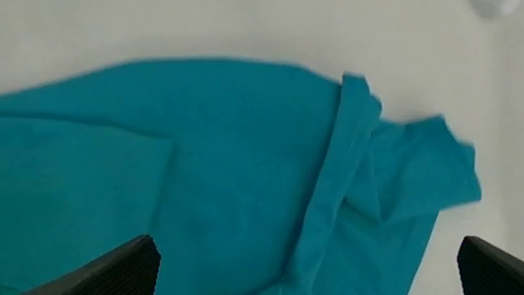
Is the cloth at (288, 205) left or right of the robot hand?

left

